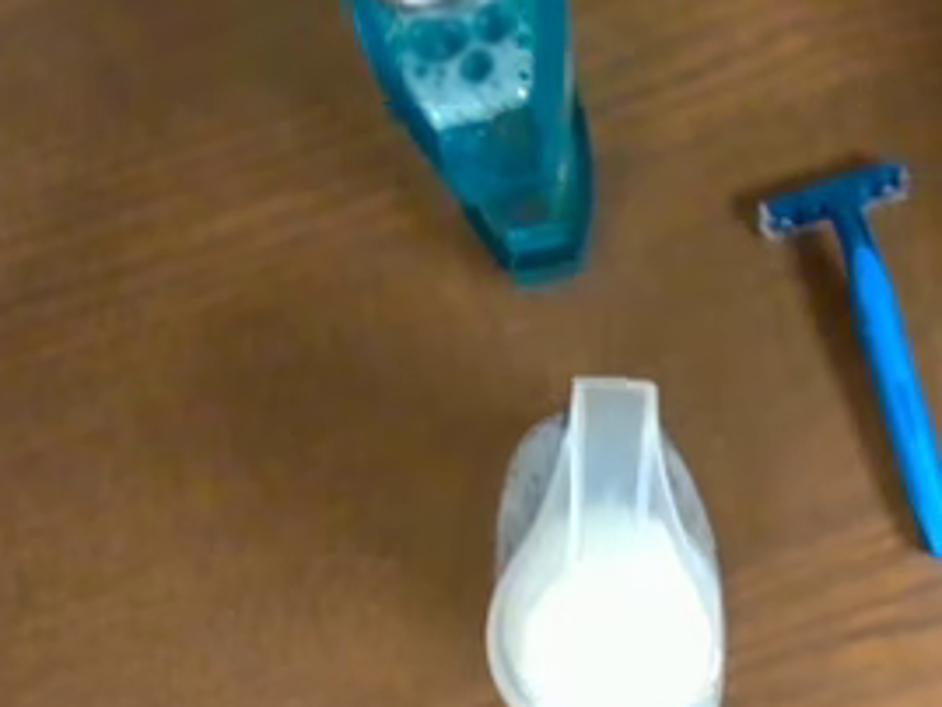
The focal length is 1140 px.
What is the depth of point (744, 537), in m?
0.337
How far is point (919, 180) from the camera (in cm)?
33.5
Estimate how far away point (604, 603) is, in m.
0.167
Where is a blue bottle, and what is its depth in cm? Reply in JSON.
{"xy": [467, 71], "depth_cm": 20.1}
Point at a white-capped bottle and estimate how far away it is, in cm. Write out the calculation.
Location: (607, 607)
Endpoints: (495, 584), (719, 584)
Apparent size = 719 - 495 = 224 px
Physical size ≈ 3.6 cm
Depth = focal length * physical size / apparent size = 1140 * 3.6 / 224 = 18.3 cm
